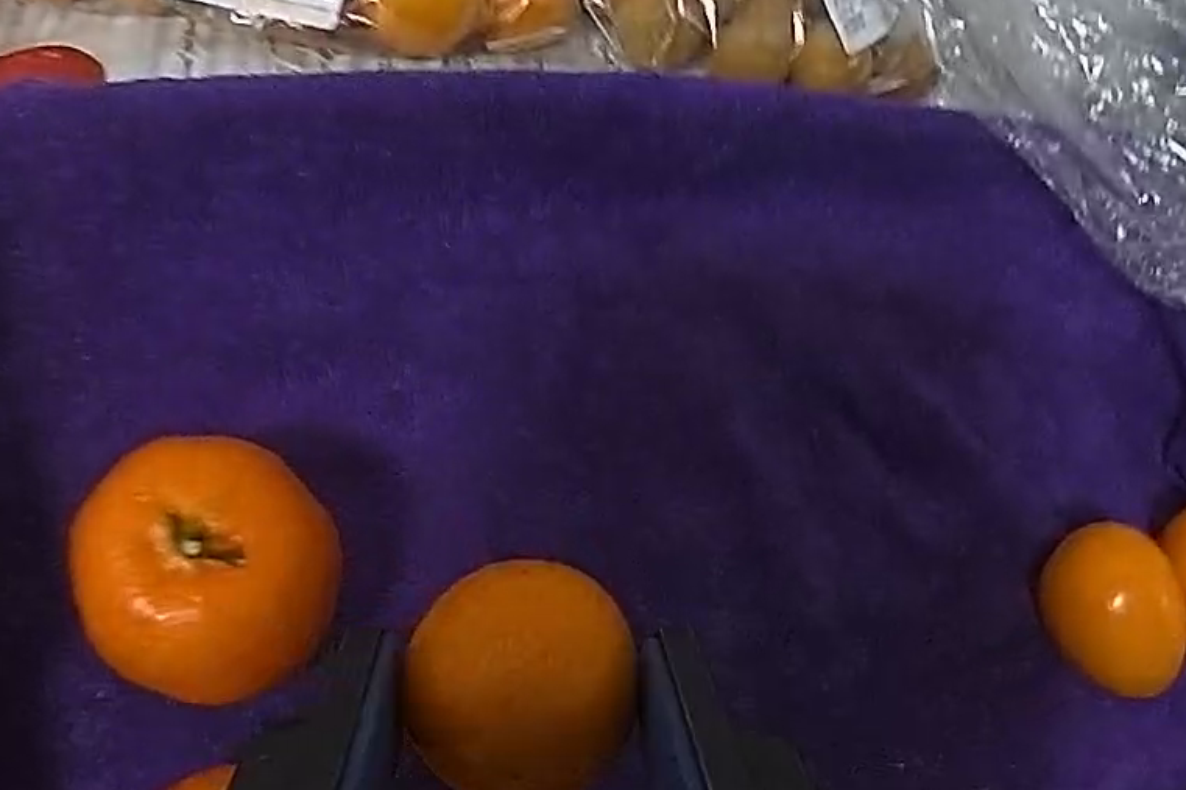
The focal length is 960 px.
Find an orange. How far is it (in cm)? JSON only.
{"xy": [200, 558], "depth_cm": 12.8}
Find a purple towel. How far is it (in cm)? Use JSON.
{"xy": [787, 362], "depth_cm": 21.3}
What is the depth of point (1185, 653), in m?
0.17
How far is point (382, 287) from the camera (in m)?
0.20
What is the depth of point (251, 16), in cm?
23.4
